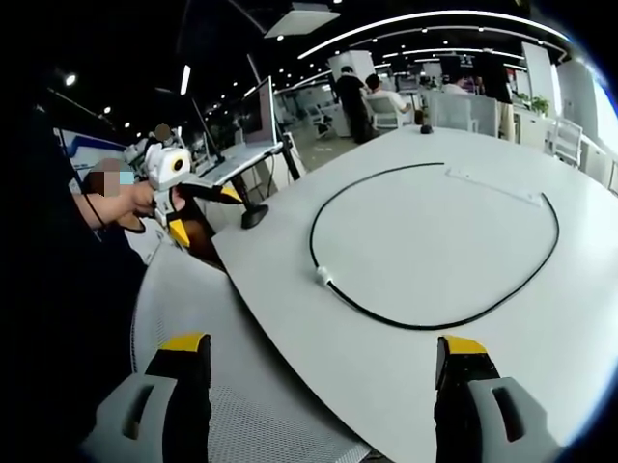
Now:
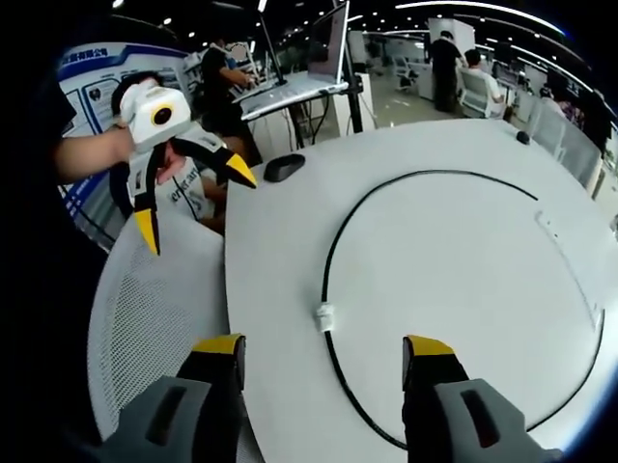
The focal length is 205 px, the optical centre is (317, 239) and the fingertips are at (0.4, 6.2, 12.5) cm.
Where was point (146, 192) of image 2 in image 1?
[173, 211]
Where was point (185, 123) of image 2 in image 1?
[188, 173]
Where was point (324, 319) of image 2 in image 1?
[322, 276]
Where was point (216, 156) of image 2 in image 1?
[212, 190]
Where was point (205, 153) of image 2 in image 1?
[203, 190]
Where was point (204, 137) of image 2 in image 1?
[200, 181]
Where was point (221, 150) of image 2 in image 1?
[215, 187]
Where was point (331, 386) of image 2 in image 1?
[347, 312]
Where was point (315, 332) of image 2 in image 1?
[319, 287]
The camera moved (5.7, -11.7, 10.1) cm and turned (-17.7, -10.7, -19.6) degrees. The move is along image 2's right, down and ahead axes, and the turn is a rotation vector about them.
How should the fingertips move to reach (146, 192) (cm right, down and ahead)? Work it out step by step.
Match in image 1: (173, 211)
Lens distortion: too large to triangulate
Estimated depth ≈ 15.8 cm
Right of the camera ≈ -18.3 cm
Down from the camera ≈ -5.0 cm
Offset = (right, down, depth) − fingertips = (-18.3, -5.0, 15.8) − (0.4, 6.2, 12.5) = (-18.7, -11.2, 3.3) cm
Between the fingers? no
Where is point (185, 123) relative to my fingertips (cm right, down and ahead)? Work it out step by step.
Match in image 1: (188, 173)
Lens distortion: too large to triangulate
Estimated depth ≈ 17.8 cm
Right of the camera ≈ -15.7 cm
Down from the camera ≈ -13.8 cm
Offset = (right, down, depth) − fingertips = (-15.7, -13.8, 17.8) − (0.4, 6.2, 12.5) = (-16.1, -20.0, 5.3) cm
Between the fingers? no
